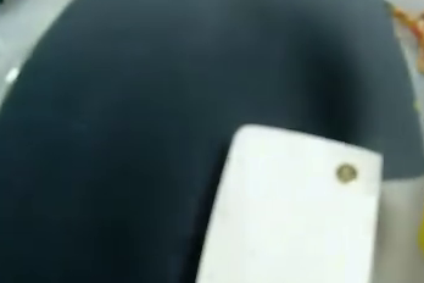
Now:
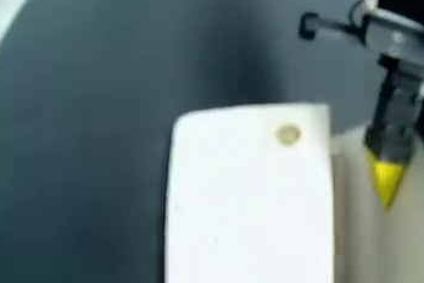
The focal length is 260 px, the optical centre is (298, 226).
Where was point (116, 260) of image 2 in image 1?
[143, 259]
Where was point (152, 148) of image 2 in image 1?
[198, 154]
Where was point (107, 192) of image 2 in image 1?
[146, 188]
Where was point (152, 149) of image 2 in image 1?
[198, 155]
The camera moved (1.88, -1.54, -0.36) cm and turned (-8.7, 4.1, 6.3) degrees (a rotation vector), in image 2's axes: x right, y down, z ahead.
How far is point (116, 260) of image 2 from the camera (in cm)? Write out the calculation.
Match in image 1: (143, 259)
Lens distortion: too large to triangulate
Estimated depth ≈ 18.4 cm
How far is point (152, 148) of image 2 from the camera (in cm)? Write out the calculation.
Match in image 1: (198, 154)
Lens distortion: too large to triangulate
Estimated depth ≈ 20.9 cm
